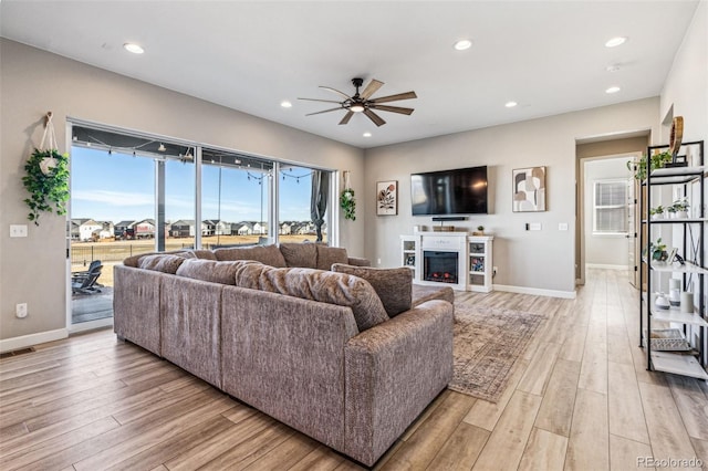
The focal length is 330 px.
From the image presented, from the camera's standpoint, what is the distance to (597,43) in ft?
10.3

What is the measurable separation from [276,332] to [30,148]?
3.38 metres

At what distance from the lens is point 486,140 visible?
5.88m

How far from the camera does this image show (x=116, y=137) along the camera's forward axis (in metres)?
3.93

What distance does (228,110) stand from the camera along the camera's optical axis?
4863 millimetres

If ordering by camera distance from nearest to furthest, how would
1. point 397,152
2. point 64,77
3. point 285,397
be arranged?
point 285,397
point 64,77
point 397,152

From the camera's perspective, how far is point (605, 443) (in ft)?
5.69

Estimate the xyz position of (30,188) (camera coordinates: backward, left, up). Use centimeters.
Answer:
(-314, 312, 45)

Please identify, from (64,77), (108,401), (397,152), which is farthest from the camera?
(397,152)

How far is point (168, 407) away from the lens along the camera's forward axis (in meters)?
2.09

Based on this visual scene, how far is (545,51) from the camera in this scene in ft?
10.7

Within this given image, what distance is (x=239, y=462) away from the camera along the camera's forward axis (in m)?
1.60

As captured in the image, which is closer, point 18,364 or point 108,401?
point 108,401

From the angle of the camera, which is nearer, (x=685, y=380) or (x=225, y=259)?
(x=685, y=380)

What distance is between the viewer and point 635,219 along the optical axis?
603cm

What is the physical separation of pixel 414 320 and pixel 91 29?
3732 mm

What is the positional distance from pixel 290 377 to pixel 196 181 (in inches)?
147

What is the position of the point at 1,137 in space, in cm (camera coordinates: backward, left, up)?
(-303, 328, 91)

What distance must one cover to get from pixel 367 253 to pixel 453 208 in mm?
2266

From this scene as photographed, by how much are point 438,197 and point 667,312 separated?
4.10m

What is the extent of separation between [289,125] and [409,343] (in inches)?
194

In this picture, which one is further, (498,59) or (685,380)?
(498,59)

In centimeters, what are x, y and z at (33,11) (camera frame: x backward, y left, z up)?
(-268, 263, 184)
